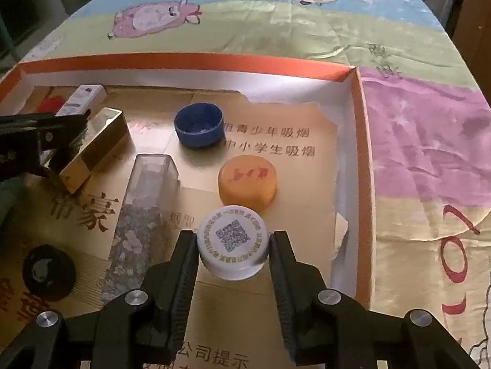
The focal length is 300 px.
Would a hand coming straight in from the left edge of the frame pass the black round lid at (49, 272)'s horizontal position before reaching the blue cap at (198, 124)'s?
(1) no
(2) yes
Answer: 2
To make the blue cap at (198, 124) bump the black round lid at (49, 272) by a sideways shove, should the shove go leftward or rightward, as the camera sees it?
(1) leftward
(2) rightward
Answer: 1
